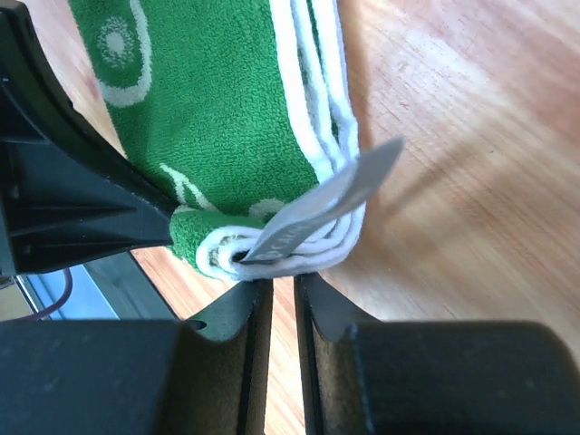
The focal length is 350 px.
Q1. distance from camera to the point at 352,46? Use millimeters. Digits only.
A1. 106

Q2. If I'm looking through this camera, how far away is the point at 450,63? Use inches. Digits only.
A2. 3.6

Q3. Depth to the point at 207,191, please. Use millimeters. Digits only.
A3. 153

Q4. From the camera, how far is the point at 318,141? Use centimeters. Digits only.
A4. 10.9

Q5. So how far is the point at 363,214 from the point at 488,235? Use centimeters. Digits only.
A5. 3.9

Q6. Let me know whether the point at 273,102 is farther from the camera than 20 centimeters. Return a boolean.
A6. False

